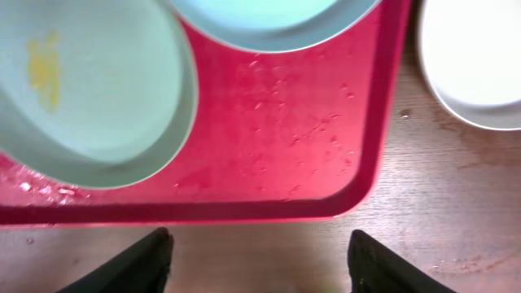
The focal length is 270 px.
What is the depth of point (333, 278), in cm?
31.0
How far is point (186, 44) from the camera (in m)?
0.21
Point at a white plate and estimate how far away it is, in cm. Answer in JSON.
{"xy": [469, 41], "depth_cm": 21.3}
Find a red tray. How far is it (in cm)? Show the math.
Location: (278, 161)
Edge pixels: (201, 35), (210, 222)
Span in pixels = √((210 − 201)² + (222 − 35)²) = 187 px
True span ≈ 17.3 cm
Depth = focal length × true span ÷ span in pixels = 270 × 17.3 ÷ 187 = 25.0 cm
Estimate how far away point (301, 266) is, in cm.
30.3
